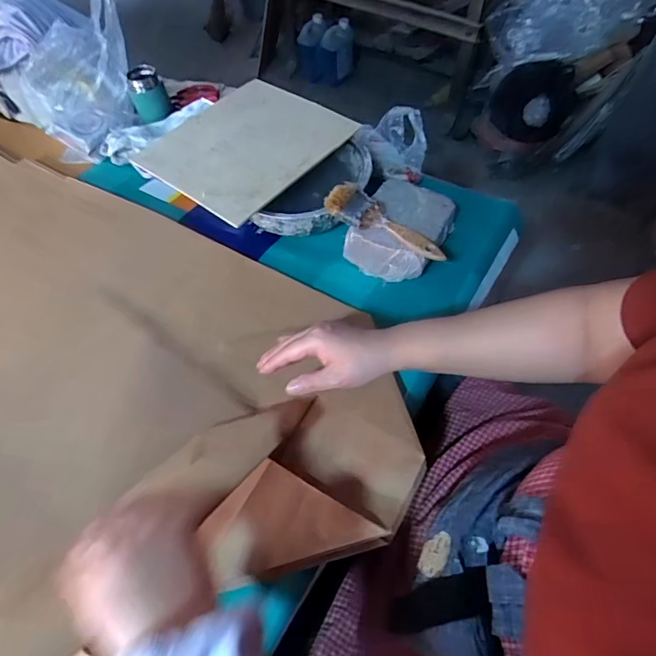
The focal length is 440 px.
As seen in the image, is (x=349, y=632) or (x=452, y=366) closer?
(x=452, y=366)

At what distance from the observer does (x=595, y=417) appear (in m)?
0.29

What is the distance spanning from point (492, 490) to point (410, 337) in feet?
0.52

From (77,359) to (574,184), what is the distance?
1.56 m

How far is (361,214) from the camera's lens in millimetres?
582

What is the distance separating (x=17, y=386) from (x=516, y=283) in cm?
147.8

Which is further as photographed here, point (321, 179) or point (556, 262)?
point (556, 262)

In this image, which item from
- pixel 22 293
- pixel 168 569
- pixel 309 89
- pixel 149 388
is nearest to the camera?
pixel 168 569

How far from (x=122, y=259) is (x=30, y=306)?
131 millimetres

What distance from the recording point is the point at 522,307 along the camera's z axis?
42.5 centimetres

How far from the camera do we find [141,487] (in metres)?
0.38

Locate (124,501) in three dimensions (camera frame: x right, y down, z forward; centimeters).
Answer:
(-17.0, 14.5, 36.6)

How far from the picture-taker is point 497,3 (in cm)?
139.6

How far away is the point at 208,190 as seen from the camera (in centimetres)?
62.7

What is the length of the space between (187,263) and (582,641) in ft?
1.91

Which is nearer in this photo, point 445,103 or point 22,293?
point 22,293

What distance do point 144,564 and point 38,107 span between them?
87.0 centimetres

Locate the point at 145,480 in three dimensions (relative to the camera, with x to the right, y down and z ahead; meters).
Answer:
(-0.161, 0.134, 0.387)

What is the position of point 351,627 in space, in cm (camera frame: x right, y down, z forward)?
(2.7, 34.4, 50.4)

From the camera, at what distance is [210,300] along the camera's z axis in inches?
23.57

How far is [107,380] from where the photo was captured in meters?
0.50

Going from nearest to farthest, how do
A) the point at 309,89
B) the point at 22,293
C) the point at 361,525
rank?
the point at 361,525 < the point at 22,293 < the point at 309,89

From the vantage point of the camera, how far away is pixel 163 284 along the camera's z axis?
609 mm
